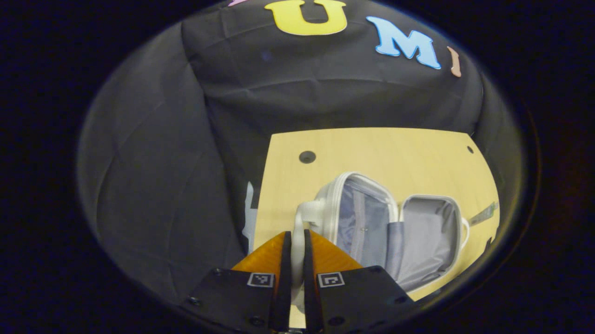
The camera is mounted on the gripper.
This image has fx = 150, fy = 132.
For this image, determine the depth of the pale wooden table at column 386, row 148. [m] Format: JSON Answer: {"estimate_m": 0.550}
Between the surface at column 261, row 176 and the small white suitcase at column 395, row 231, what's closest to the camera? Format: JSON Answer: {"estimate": "small white suitcase at column 395, row 231"}
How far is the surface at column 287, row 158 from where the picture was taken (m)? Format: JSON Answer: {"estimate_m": 0.581}
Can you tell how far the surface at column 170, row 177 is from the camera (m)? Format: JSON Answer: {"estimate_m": 0.528}
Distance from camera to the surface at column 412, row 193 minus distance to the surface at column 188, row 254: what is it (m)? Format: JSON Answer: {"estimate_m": -0.102}
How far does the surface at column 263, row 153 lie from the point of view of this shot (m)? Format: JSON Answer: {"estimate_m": 1.058}
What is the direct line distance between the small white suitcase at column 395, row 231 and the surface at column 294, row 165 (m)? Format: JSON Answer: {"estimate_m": 0.420}
